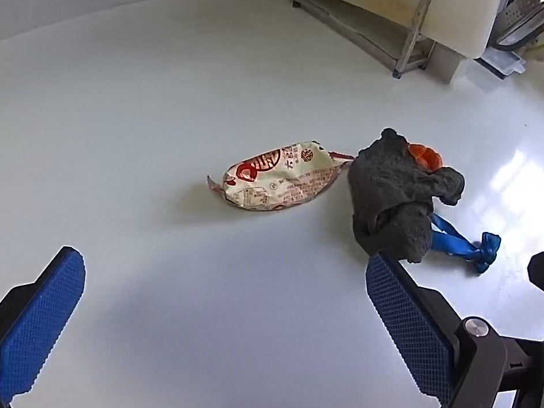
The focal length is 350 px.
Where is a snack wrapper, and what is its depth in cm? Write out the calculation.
Pixel: (288, 175)
Endpoints: (274, 149), (291, 205)
Apparent size = sqrt((291 - 274)^2 + (205 - 149)^2) = 59 px
Real size: about 4.4 cm
Depth = focal length * real size / apparent size = 350 * 4.4 / 59 = 26.1 cm
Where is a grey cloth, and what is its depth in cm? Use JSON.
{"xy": [393, 191], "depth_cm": 23.3}
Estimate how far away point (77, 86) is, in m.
0.340
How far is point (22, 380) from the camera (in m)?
0.062
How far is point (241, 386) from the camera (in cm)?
16.9
